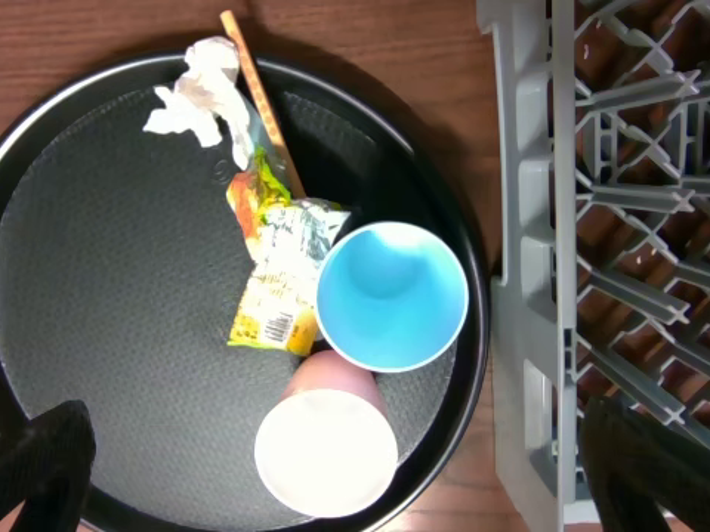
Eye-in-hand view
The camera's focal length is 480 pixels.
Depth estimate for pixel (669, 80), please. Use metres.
0.215
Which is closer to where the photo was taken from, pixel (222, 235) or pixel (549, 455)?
pixel (549, 455)
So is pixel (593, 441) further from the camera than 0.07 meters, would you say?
Yep
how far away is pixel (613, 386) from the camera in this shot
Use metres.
0.334
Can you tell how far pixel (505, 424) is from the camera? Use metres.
0.328
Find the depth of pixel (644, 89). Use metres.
0.234
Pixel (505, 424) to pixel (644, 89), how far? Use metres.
0.217
